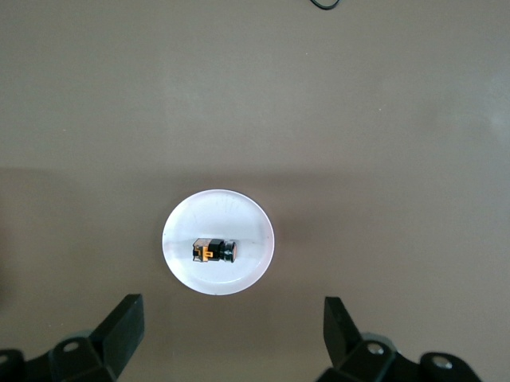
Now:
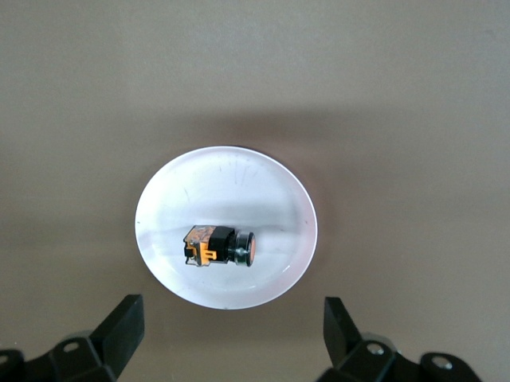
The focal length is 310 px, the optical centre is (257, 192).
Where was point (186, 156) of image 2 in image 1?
[196, 195]
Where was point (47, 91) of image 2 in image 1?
[118, 155]
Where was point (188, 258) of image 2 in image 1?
[194, 256]
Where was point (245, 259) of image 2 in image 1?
[230, 257]
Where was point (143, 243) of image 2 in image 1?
[165, 248]
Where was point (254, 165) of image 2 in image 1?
[237, 201]
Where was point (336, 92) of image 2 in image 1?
[284, 161]
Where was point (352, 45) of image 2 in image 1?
[292, 137]
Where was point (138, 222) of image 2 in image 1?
[164, 234]
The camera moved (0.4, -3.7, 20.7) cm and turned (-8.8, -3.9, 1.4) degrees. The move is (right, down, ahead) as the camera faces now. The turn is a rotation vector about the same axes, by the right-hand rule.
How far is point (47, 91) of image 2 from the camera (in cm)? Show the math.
Same point in image 1: (118, 155)
Lens distortion: small
Corrected for the turn = (118, 155) rotated by (8.8, 3.9, -1.4) degrees = (138, 110)
Shift in x = 138 - 47 = 91 px
Pixels from centre = 138 - 257 = -119 px
Depth = (focal length × move right - pixels from centre × move ahead) / shift = (310 × 0.4 - (-119) × 20.7) / 91 = (124 - (-2463.3)) / 91 = 2587.3 / 91 = 28.4 cm
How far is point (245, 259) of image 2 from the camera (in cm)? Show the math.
Same point in image 1: (230, 257)
Lens distortion: small
Corrected for the turn = (230, 257) rotated by (8.8, 3.9, -1.4) degrees = (253, 209)
Shift in y = 209 - 259 = -50 px
Pixels from centre = 209 - 192 = 17 px
Depth = (focal length × move down - pixels from centre × move ahead) / shift = (310 × (-3.7) - 17 × 20.7) / (-50) = (-1147 - 351.9) / (-50) = -1498.9 / (-50) = 30.0 cm
